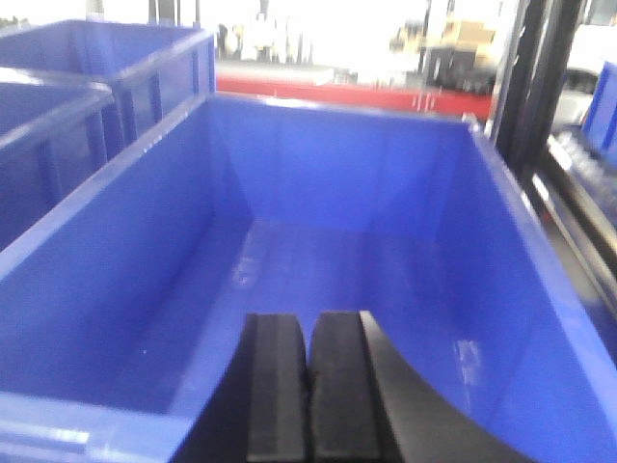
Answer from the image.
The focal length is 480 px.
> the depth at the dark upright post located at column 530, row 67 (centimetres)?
84.8 centimetres
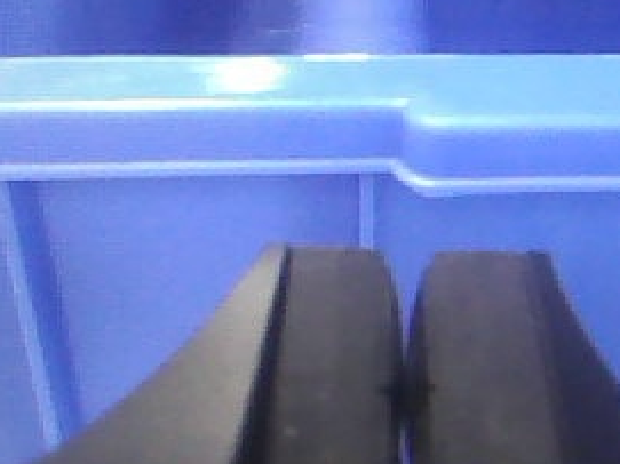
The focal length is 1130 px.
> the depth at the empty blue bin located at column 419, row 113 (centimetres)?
19.4 centimetres
